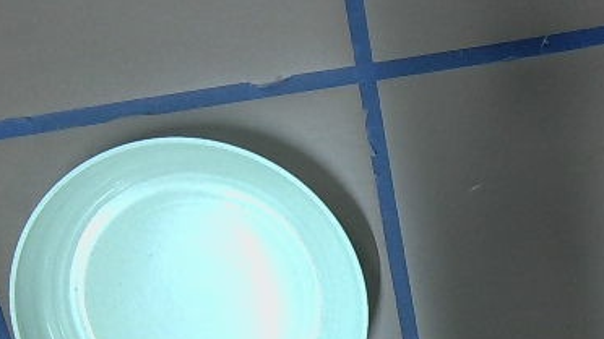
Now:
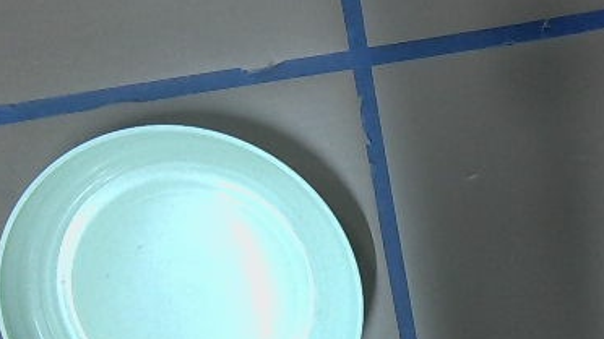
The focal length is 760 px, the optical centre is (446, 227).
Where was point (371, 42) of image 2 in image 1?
[376, 58]
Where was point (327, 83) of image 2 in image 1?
[333, 97]
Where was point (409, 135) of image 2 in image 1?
[413, 147]
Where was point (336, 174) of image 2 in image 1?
[342, 185]
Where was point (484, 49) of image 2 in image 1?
[486, 64]
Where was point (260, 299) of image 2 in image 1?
[267, 306]
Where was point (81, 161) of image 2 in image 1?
[95, 172]
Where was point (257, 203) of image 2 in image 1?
[265, 213]
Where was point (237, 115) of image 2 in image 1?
[246, 128]
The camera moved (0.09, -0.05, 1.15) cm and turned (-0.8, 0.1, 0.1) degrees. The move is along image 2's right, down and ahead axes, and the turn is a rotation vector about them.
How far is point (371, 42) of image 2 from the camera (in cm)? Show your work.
Same point in image 1: (376, 58)
Lens distortion: small
With the camera's turn undone = (376, 58) rotated by (0.8, -0.1, -0.1) degrees = (374, 47)
Disparity in y = 47 - 42 = 5 px, too small to triangulate
Depth by eye ≈ 39.7 cm
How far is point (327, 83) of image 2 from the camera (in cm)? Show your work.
Same point in image 1: (333, 97)
Lens distortion: small
With the camera's turn undone = (333, 97) rotated by (0.8, -0.1, -0.1) degrees = (331, 86)
Disparity in x = 331 - 327 = 4 px, too small to triangulate
Depth by eye ≈ 40.2 cm
